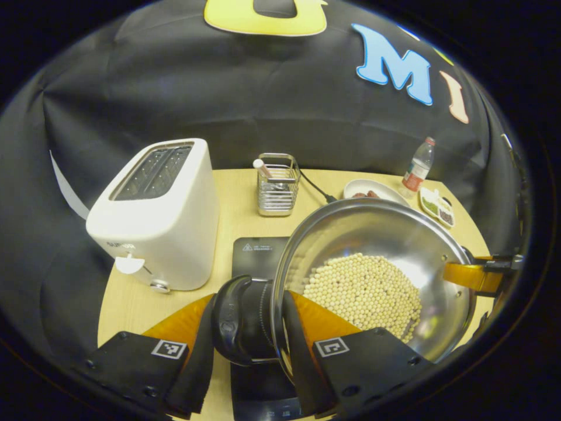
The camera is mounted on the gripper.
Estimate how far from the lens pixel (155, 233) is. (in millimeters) Approximately 136 millimetres.
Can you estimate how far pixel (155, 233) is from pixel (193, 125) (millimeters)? Approximately 382 millimetres.
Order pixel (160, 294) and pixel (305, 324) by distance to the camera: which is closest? Pixel (305, 324).
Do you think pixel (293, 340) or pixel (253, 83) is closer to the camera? Pixel (293, 340).
